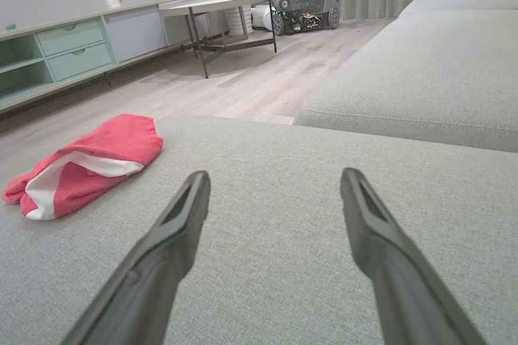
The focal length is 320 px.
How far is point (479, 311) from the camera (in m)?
0.210
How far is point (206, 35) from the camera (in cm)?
307.3
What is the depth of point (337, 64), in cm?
214.5
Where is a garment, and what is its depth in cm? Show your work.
Pixel: (93, 164)
Edges: (21, 209), (154, 125)
Apparent size = √((154 − 21)² + (209 − 125)²) = 157 px
True size ≈ 20.7 cm
Distance = focal length × true size ÷ apparent size = 320 × 20.7 ÷ 157 = 42.2 cm
